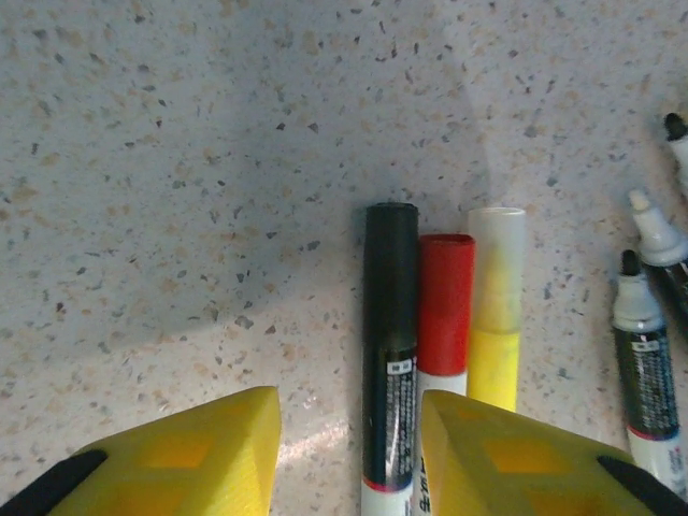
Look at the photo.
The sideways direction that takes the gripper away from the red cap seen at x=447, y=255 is left.
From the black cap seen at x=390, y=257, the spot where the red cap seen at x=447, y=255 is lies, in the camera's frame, 15 millimeters to the right, 1 millimeter up and 2 millimeters forward.
